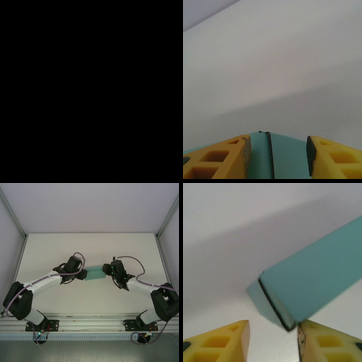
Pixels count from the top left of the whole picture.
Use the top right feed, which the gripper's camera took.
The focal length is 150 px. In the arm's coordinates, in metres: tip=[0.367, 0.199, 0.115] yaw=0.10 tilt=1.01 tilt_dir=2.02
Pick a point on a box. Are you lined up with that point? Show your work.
Box: pixel (289, 156)
Where the gripper would land if lowered vertically: (320, 152)
Gap right in the image ≈ -0.039 m
Gap up in the image ≈ -0.004 m
Image right, in the arm's axes = (cos(yaw), sin(yaw)) = (cos(0.10), sin(0.10)) = (0.995, 0.100)
Image up, in the arm's axes = (-sin(yaw), cos(yaw)) = (-0.100, 0.995)
Move = gap right * image right + gap up * image up = -0.039 * (0.995, 0.100) + (-0.004) * (-0.100, 0.995) = (-0.038, -0.008) m
New position = tip + move = (0.367, 0.199) + (-0.038, -0.008) = (0.329, 0.191) m
Length of the move = sqrt((-0.038)^2 + (-0.008)^2) = 0.039 m
Lined up (within 0.02 m)? 0.039 >= 0.02, so no
